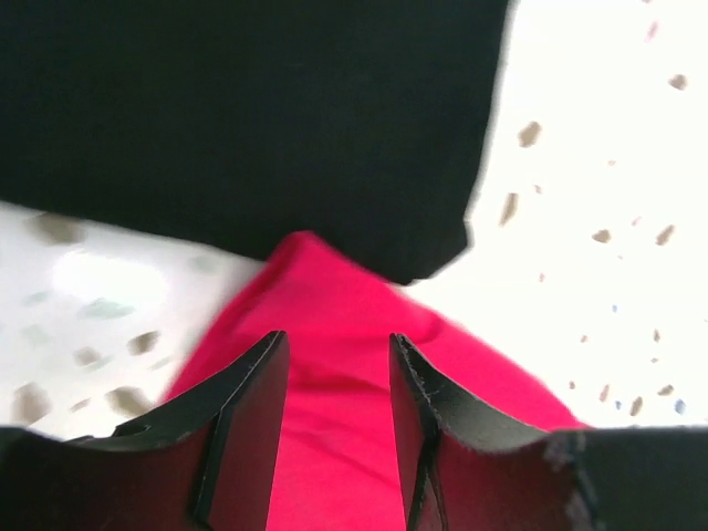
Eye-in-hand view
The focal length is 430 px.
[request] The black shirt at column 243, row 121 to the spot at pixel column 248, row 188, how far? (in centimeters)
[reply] 2.9 cm
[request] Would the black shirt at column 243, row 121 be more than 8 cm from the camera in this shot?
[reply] yes
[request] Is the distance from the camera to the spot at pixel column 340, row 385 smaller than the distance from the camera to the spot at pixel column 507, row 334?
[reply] yes
